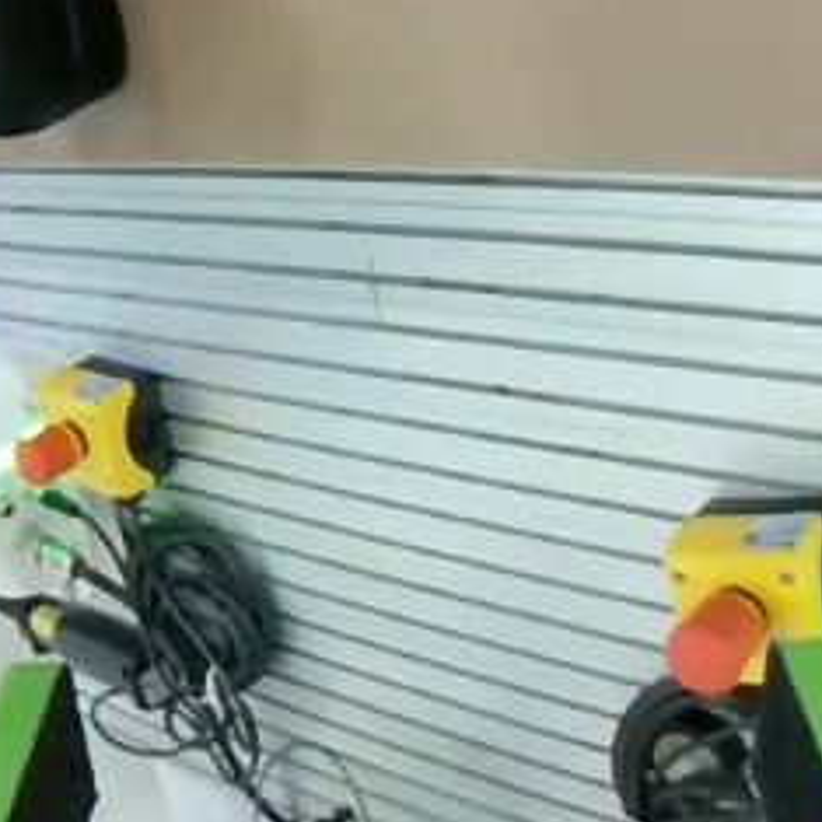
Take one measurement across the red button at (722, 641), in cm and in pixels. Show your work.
Actual size ~ 5.0 cm
Edge pixels: (682, 682), (758, 605)
Size in pixels = sqrt((758 - 682)**2 + (682 - 605)**2) = 108 px
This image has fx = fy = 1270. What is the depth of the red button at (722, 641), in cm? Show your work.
Depth = focal length * actual size / size in pixels = 1270 * 5.0 / 108 = 58.8 cm
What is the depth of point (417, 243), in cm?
69.0
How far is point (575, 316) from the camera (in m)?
0.644
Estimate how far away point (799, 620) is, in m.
0.561
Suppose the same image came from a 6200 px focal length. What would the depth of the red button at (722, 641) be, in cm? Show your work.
Depth = focal length * actual size / size in pixels = 6200 * 5.0 / 108 = 287.0 cm
